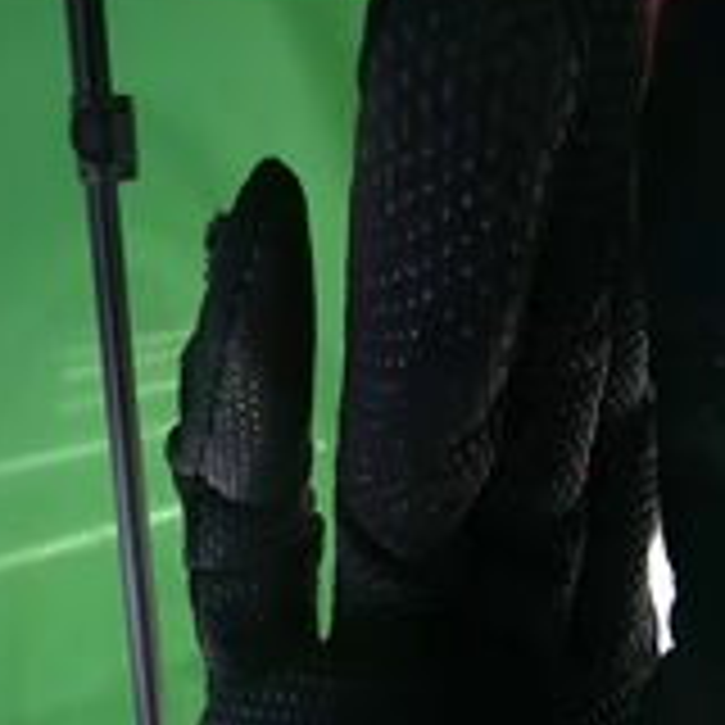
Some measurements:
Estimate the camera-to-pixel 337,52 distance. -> 47.2 in
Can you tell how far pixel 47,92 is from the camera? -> 42.5 in
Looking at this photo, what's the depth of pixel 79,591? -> 47.0 in
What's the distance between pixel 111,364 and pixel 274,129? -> 33.9 in
